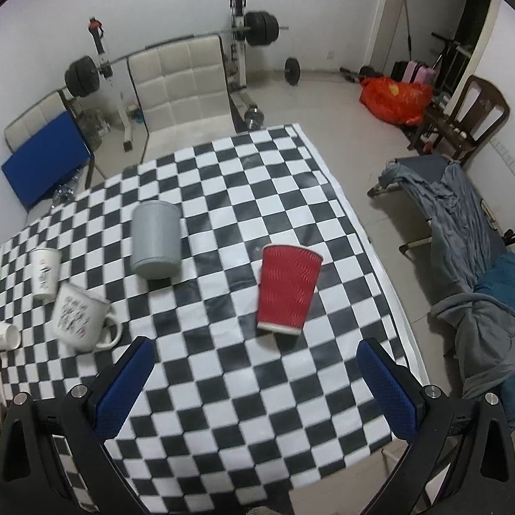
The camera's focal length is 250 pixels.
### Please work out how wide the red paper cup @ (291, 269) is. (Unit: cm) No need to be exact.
about 7 centimeters

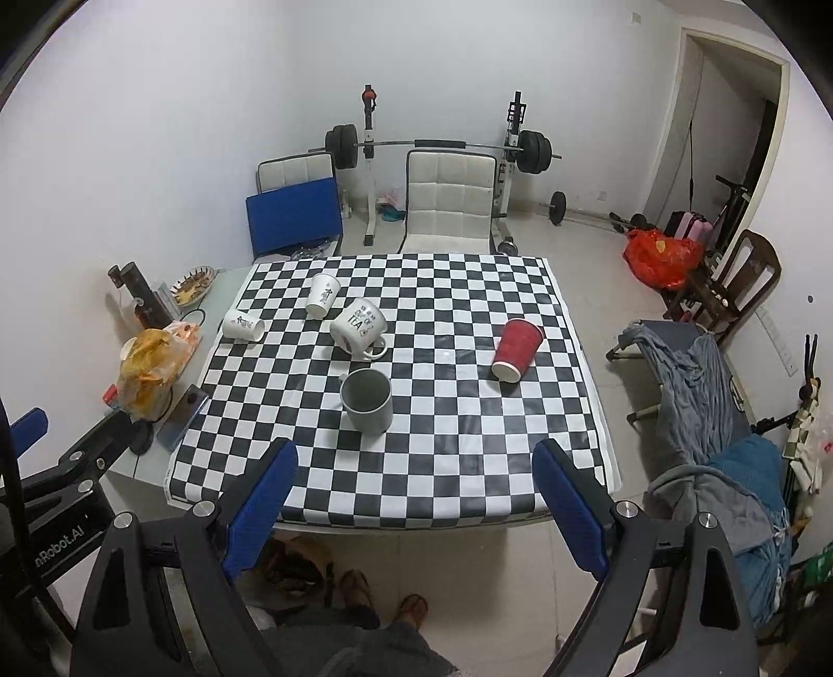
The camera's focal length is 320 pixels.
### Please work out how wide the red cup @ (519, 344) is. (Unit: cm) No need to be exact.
about 8 centimeters

